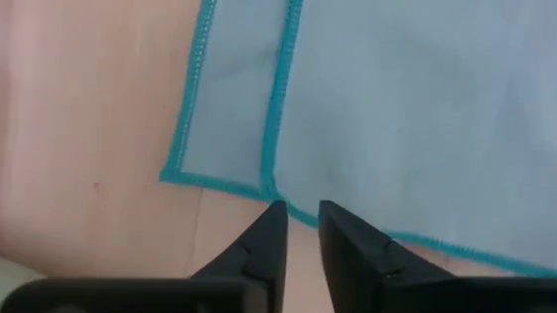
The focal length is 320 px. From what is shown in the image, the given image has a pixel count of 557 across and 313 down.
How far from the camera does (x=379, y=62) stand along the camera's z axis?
0.468ft

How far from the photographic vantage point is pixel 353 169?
5.84 inches

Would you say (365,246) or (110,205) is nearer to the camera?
(365,246)

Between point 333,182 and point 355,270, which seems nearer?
point 355,270

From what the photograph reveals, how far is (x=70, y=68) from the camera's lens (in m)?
0.139

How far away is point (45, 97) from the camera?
0.458 feet

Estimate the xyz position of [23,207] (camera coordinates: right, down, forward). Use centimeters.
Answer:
(-11.9, 2.4, 14.5)

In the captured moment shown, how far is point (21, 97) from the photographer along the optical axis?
0.139 metres

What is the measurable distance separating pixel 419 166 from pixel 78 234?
162mm

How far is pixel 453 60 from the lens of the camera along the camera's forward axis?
0.471 feet

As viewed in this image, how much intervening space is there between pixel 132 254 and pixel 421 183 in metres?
0.140

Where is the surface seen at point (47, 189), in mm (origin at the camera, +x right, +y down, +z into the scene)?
(-107, 15, 144)

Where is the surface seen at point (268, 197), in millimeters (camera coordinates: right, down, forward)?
(-5, 19, 149)

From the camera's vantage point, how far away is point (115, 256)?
0.490 ft

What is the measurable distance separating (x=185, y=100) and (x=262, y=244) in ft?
0.301

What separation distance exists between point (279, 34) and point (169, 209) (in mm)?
93

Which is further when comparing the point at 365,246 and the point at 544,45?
the point at 544,45

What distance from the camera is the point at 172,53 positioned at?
0.139 meters

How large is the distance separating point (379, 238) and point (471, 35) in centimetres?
11.6

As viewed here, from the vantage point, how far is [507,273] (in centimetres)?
15.7

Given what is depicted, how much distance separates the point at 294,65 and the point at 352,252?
93 millimetres
